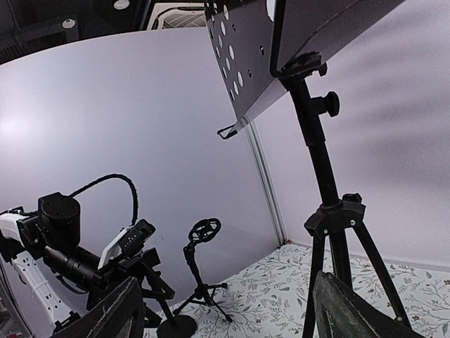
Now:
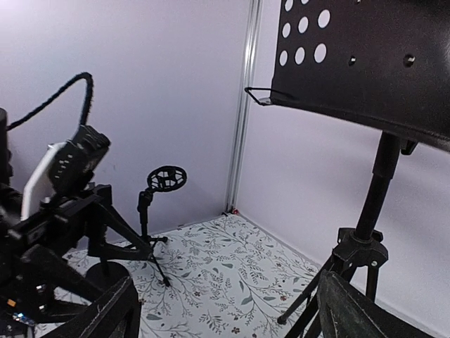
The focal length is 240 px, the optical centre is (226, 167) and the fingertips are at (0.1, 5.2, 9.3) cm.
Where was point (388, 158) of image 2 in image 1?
[310, 126]
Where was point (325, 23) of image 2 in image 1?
[233, 55]
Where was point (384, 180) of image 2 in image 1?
[317, 146]
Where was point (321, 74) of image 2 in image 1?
[246, 94]
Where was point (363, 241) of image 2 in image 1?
[329, 206]
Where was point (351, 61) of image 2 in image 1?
[249, 73]
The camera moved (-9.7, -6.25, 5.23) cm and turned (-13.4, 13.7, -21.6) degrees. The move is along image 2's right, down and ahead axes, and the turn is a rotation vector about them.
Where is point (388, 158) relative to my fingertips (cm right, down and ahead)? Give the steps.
Match in image 1: (310, 126)
Lens distortion: too large to triangulate
Depth ≈ 18.1 cm
Right of the camera ≈ 14.6 cm
Down from the camera ≈ -0.9 cm
Offset = (right, down, depth) − fingertips = (14.6, -0.9, 18.1) − (0.1, 5.2, 9.3) = (14.5, -6.1, 8.8) cm
Between the fingers? no
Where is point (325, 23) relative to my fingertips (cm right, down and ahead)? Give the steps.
Match in image 1: (233, 55)
Lens distortion: too large to triangulate
Depth ≈ 21.5 cm
Right of the camera ≈ 10.9 cm
Down from the camera ≈ -15.8 cm
Offset = (right, down, depth) − fingertips = (10.9, -15.8, 21.5) − (0.1, 5.2, 9.3) = (10.8, -21.0, 12.2) cm
Between the fingers? no
